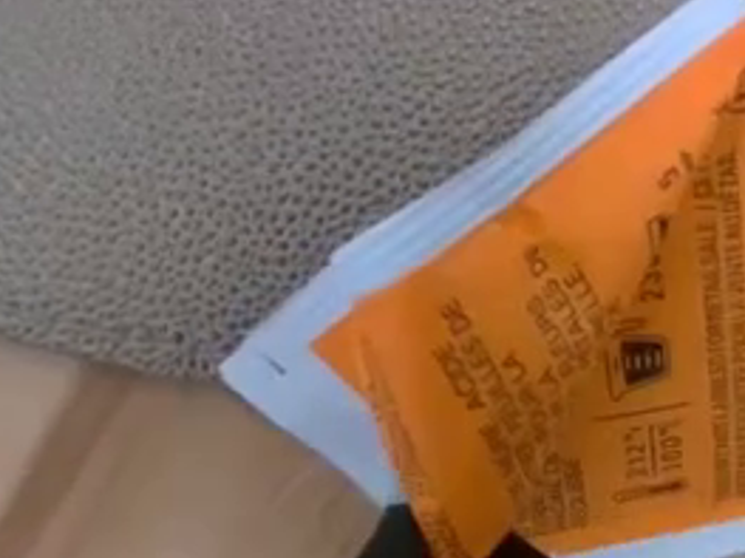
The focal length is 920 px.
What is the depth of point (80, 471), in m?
0.10
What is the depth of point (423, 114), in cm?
9.4
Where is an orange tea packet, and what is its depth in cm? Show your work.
Pixel: (610, 392)
Opposite edges: (472, 168), (744, 551)
Size in the image = sqrt((744 - 472)^2 + (551 - 168)^2) = 470 px
Actual size: about 5.3 cm
Depth = focal length * actual size / size in the image = 920 * 5.3 / 470 = 10.4 cm
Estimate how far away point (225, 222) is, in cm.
9.6
